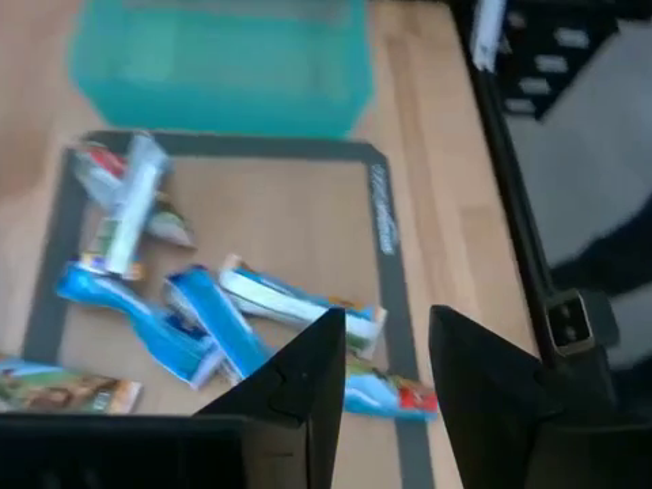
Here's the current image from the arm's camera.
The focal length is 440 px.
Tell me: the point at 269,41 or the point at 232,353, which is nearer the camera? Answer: The point at 232,353
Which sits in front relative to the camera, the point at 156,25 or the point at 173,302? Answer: The point at 173,302
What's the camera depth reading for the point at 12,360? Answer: About 298 millimeters
